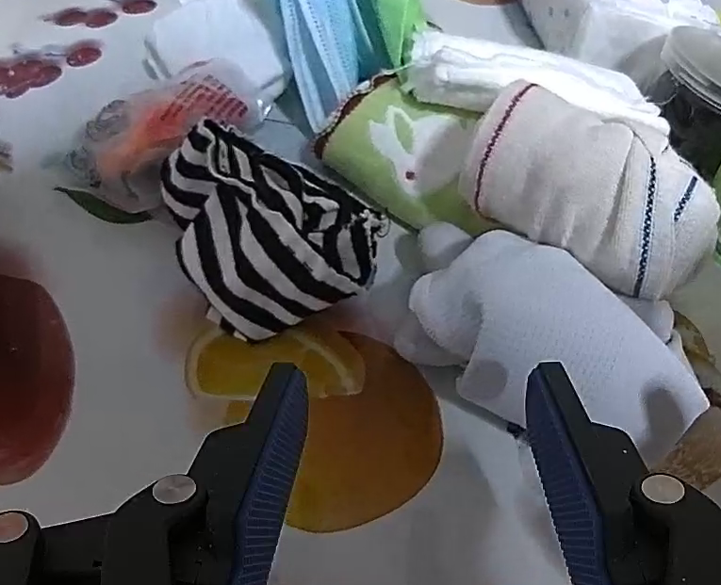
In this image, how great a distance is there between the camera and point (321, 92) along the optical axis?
21.8cm

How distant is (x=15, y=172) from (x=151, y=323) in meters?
0.102

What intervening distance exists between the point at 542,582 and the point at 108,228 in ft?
0.609

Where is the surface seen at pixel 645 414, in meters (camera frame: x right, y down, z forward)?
(0.072, 0.033, 0.135)

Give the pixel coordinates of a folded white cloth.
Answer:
(510,69)

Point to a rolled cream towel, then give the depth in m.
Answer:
(585,182), 0.148 m

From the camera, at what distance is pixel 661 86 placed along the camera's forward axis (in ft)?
0.788

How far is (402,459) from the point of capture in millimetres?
164

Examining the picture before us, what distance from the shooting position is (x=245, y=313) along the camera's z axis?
167mm

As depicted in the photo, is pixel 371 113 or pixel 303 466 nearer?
pixel 303 466

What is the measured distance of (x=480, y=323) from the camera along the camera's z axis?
0.477ft

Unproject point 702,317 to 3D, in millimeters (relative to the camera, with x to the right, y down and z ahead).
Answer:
(137, 13, 206)

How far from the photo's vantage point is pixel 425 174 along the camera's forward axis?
0.200 meters

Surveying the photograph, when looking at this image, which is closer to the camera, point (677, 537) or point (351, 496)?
point (677, 537)

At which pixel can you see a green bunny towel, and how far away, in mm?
(406, 144), 201 mm

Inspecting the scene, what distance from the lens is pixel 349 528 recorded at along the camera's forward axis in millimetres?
151

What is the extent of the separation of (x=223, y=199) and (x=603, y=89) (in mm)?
144

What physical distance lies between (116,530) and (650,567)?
0.241 ft

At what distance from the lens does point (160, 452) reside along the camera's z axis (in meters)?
0.157

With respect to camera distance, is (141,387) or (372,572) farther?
(141,387)

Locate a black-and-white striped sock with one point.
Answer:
[265,238]
